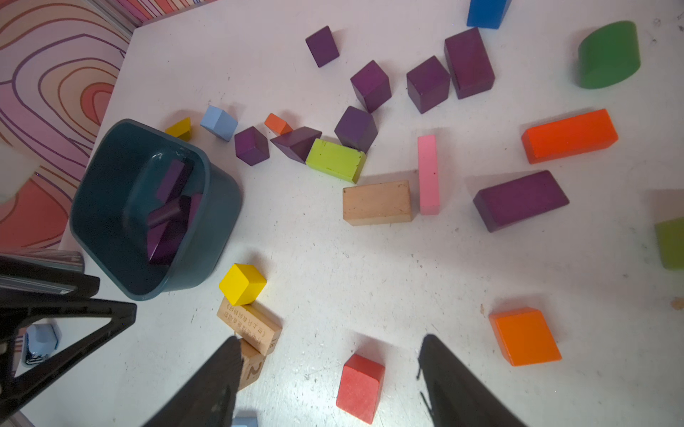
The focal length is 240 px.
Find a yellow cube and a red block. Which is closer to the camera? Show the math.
Yellow cube: at (243, 283), depth: about 25.0 cm
Red block: at (362, 372), depth: about 19.0 cm
Comparison: 19.0 < 25.0
Closer to the camera: red block
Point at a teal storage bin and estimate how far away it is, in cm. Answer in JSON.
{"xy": [115, 200], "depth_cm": 37.9}
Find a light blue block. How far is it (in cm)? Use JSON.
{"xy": [219, 123], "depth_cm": 32.7}
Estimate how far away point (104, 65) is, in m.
0.54
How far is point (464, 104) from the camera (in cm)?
23.5
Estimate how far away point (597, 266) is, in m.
0.17
